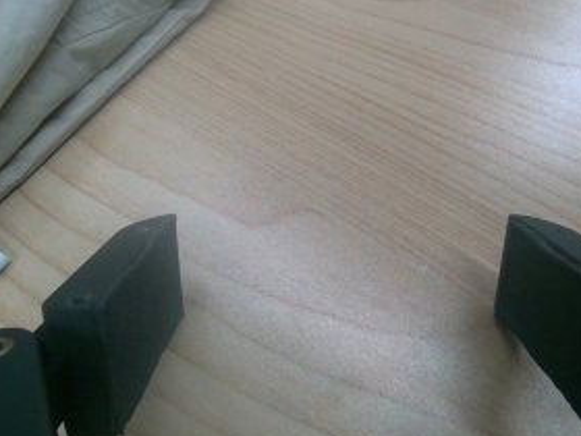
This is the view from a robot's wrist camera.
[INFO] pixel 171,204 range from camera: 4.6 in
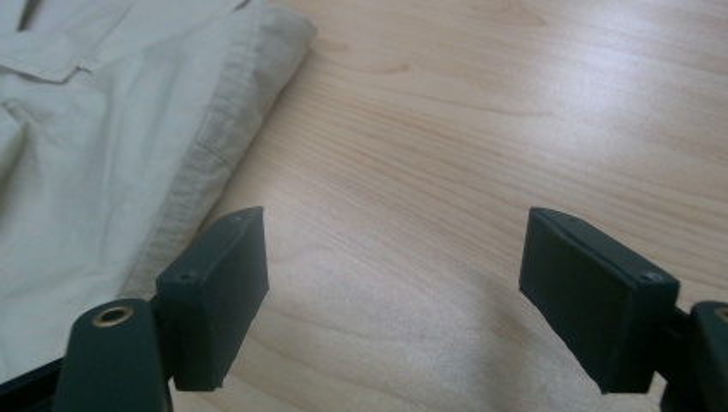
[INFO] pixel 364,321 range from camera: 4.4 in
